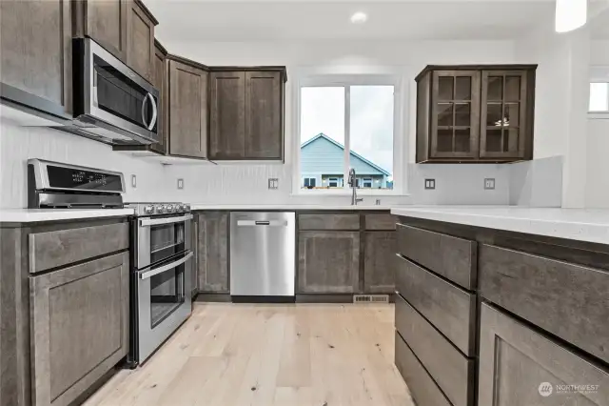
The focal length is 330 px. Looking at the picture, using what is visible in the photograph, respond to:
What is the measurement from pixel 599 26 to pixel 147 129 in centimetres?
388

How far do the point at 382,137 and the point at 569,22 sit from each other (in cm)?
241

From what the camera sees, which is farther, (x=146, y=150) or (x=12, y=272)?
(x=146, y=150)

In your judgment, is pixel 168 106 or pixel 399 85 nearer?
pixel 168 106

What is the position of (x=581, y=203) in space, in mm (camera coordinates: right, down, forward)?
(2394, 4, 2846)

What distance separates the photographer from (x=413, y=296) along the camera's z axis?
4.98 feet

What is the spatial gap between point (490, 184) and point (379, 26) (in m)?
2.05

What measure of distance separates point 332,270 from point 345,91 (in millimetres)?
2035

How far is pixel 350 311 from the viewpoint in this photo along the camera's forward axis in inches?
114

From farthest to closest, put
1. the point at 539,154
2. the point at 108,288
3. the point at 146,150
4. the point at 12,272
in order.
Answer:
1. the point at 539,154
2. the point at 146,150
3. the point at 108,288
4. the point at 12,272

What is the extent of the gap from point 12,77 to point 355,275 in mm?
2665

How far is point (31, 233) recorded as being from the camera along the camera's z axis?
124 centimetres

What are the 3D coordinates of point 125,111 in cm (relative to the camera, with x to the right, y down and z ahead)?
(-113, -58, 208)

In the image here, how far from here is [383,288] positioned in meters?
3.06

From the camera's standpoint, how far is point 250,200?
3625 mm

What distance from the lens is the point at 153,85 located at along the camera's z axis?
2645 millimetres

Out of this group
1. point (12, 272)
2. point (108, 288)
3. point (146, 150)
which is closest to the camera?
point (12, 272)

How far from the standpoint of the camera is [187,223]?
2.70m

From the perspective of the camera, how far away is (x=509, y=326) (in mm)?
815

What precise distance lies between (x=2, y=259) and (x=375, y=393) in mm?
1697

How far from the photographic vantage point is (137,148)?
2.66 metres

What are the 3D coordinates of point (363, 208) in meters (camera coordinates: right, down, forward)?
(0.54, 0.05, 3.06)

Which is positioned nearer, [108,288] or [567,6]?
[567,6]
